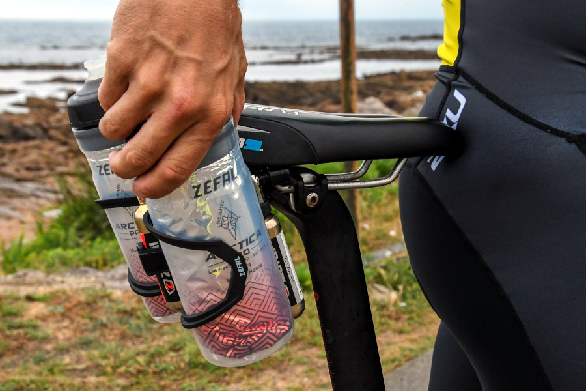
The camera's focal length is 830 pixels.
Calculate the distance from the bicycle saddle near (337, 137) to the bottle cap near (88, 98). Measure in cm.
19.0 cm
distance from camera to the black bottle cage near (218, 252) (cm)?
58.4 cm
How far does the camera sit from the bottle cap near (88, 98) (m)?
0.600 m
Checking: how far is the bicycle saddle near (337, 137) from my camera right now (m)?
0.645 m
